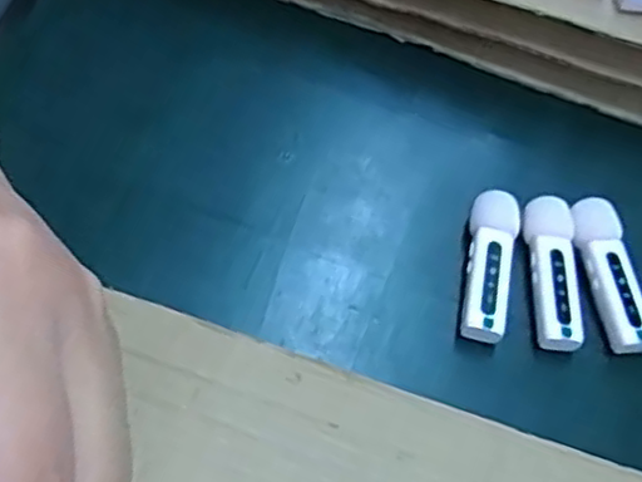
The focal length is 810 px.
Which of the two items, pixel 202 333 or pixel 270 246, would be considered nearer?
pixel 202 333

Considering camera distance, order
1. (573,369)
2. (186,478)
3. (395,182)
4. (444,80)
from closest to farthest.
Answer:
1. (186,478)
2. (573,369)
3. (395,182)
4. (444,80)

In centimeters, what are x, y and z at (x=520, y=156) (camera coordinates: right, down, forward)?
(9.2, -3.9, 38.2)

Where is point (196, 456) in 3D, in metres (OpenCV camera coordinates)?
(-0.041, 0.070, 0.264)

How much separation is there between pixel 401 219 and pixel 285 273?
0.195ft

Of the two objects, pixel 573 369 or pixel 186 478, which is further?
pixel 573 369

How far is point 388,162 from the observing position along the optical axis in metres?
0.369

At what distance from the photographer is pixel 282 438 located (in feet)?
0.895

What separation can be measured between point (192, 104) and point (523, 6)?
6.09 inches

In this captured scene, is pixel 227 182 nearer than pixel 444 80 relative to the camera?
Yes

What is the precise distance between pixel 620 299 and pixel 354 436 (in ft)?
0.417

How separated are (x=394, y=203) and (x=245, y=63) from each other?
0.099m

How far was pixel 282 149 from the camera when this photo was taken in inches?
14.17

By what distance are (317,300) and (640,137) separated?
183 millimetres

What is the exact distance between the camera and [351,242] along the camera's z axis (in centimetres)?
34.3

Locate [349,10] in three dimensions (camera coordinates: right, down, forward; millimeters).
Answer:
(13, -112, 395)

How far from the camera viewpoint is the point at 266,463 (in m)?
0.268

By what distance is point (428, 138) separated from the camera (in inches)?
15.13

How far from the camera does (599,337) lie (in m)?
0.332

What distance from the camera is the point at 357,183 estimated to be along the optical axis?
359 mm

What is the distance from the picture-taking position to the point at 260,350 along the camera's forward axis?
11.24 inches

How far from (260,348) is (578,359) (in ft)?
0.425

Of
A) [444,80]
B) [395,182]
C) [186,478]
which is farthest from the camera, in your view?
[444,80]
